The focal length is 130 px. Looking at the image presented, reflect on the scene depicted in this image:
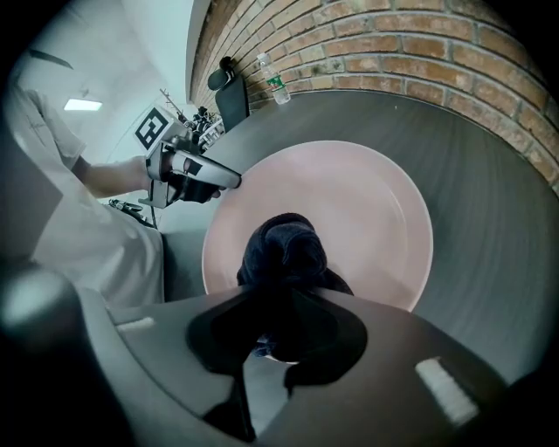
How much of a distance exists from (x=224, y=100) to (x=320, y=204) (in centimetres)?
113.6

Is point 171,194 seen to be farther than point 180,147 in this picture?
Yes

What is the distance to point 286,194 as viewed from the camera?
191 mm

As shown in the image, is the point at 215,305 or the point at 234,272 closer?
the point at 215,305

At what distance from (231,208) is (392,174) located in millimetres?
212

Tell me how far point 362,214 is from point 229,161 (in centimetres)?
36.9

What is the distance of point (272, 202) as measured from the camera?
0.637ft

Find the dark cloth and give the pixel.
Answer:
[285, 248]

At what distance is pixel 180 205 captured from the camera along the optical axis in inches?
15.01

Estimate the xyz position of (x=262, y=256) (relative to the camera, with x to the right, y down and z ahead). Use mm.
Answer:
(-14, 31, 102)

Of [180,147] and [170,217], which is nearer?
[180,147]

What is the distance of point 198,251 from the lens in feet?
0.749

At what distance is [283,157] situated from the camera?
0.662 feet

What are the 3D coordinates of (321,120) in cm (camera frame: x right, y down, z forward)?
(10.2, -23.2, 26.7)

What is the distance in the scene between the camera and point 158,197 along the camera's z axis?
17.2cm

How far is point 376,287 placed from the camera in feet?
0.280

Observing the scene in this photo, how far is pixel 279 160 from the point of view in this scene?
0.204 metres

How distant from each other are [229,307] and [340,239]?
0.115m
